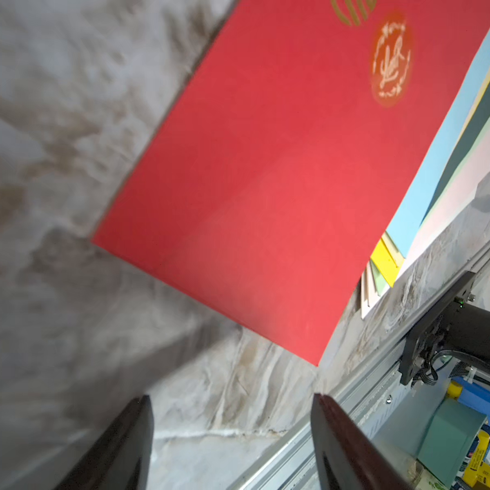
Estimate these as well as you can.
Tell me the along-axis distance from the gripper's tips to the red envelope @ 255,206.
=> 0.029 m.
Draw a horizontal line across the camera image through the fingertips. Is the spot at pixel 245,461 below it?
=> Yes.
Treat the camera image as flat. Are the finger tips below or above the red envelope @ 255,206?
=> Below.
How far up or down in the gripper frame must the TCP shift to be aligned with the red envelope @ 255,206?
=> 0.059 m up.
